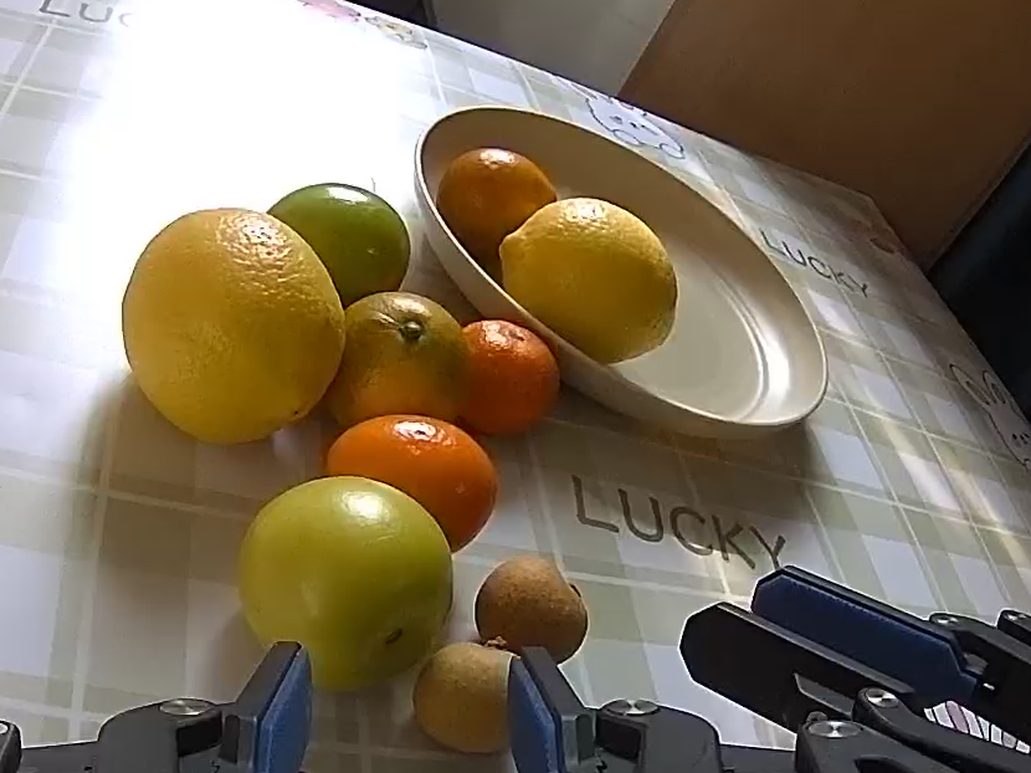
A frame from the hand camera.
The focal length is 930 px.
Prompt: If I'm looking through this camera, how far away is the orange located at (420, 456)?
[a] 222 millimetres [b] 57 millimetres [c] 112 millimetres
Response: [a]

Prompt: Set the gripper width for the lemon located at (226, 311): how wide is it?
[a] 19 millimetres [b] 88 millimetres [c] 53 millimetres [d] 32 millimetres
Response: [c]

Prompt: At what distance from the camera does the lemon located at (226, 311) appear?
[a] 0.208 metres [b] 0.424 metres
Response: [a]

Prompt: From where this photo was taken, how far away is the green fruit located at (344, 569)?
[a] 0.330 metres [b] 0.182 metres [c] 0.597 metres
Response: [b]

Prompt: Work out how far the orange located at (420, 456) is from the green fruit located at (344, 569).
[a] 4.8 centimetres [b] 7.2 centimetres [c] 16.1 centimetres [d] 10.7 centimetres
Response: [a]

